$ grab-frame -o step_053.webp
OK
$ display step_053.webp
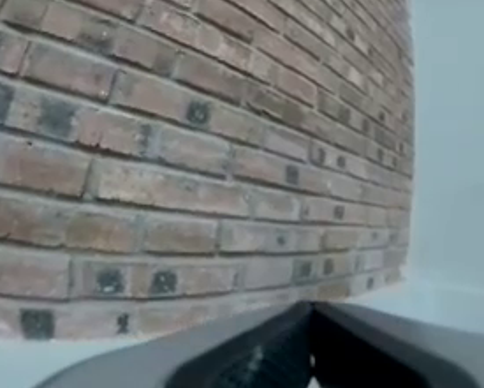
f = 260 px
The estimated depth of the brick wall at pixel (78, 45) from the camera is 11.2 in.
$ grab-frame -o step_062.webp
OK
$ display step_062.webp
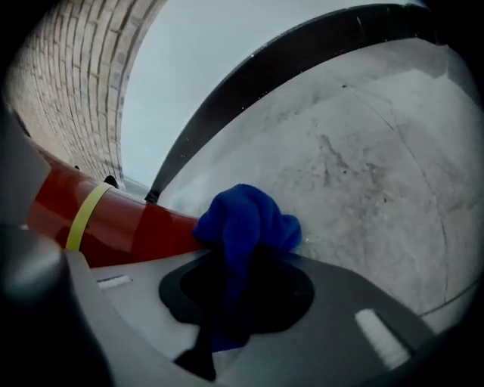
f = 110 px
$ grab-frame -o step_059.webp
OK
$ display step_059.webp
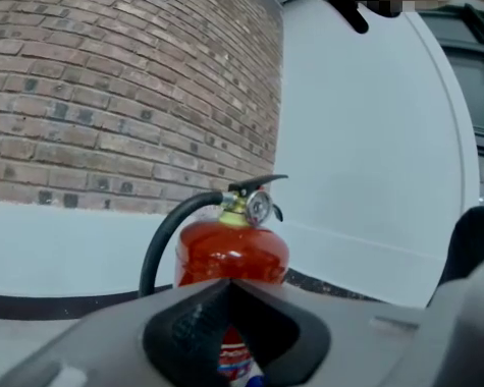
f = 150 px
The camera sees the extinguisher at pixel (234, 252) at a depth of 5.3 in.
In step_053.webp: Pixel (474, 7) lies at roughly 23.5 in from the camera.
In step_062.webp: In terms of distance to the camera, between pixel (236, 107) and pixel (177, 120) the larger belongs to pixel (177, 120).
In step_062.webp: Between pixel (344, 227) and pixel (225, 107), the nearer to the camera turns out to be pixel (344, 227).
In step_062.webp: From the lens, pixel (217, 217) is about 3.8 in away.
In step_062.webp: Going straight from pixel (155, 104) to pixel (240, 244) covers 19.3 in.
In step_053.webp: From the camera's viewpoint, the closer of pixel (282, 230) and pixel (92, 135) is pixel (92, 135).
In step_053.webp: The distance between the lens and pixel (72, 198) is 11.7 in.
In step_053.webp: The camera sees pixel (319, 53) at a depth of 20.0 in.
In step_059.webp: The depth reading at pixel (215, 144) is 24.5 in.
